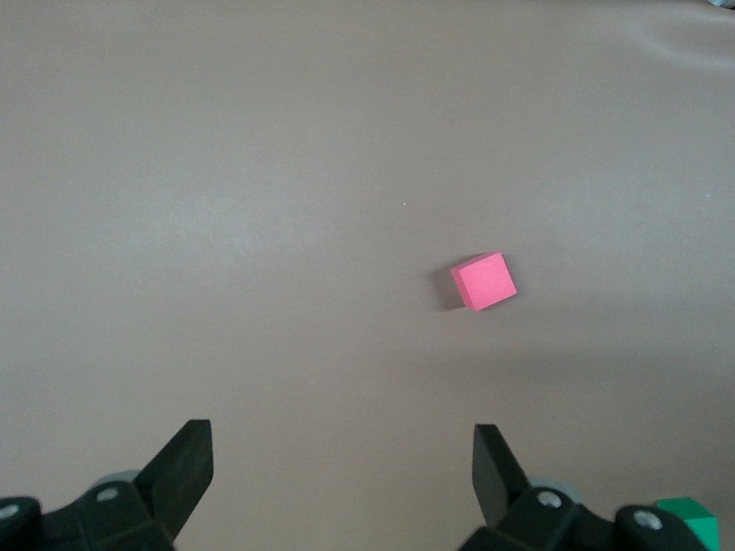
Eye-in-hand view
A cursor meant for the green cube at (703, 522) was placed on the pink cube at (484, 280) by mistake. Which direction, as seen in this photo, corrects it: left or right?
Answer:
Right
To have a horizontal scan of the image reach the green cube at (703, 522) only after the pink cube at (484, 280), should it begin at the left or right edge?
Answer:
Left
